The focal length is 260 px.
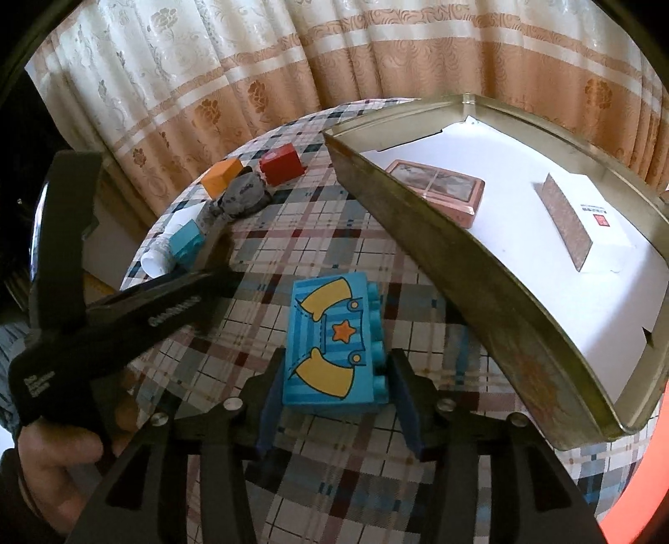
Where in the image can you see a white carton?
[586,226]

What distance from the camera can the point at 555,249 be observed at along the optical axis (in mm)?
120

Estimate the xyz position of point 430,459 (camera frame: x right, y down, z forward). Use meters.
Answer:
(0.028, 0.052, 0.061)

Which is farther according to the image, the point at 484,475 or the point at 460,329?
the point at 460,329

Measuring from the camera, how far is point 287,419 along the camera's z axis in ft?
0.386

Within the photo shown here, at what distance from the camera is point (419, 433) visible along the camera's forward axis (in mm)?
65

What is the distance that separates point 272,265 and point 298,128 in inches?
11.02

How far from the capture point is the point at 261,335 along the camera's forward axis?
156 millimetres

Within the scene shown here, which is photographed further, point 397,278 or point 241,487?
point 397,278

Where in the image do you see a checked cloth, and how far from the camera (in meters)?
[317,234], 0.197 meters

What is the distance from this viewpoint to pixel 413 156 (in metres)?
0.219

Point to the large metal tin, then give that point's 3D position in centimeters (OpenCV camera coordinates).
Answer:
(451, 247), at (5.0, -1.8, 10.4)

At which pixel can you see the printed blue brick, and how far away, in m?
(335, 347), 0.106 m

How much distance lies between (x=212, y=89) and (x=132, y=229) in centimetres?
92.0

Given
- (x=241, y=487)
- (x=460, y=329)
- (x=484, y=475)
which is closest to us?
(x=241, y=487)

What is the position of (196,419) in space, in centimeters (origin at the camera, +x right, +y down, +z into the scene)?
(-4.6, 4.3, 6.7)

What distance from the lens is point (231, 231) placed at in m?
0.234

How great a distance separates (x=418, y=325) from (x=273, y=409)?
8.7 cm

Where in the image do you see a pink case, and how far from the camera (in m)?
(439, 191), 0.149 m

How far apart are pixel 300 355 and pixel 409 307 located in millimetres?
69

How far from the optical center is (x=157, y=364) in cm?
15.4

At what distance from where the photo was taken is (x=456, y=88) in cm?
30.8
